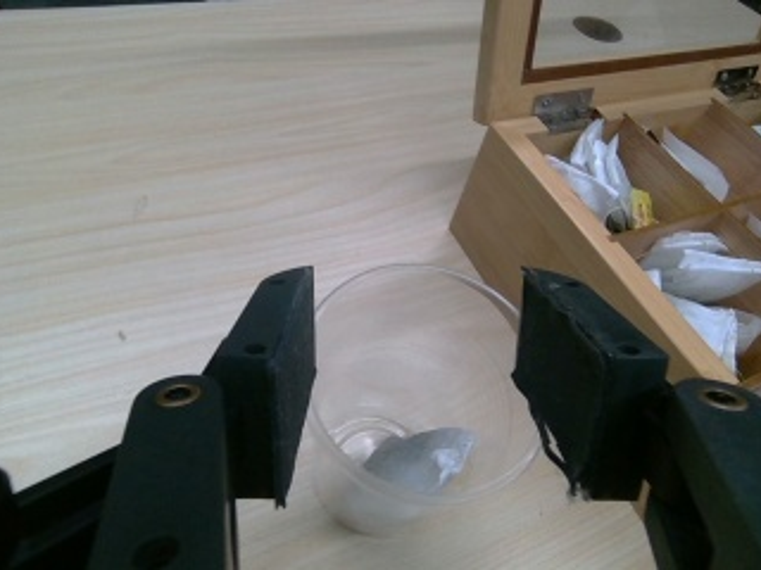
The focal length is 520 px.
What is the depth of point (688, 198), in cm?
24.8
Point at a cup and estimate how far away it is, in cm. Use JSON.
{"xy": [414, 326], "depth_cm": 17.8}
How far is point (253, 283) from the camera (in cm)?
26.1
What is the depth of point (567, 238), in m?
0.22
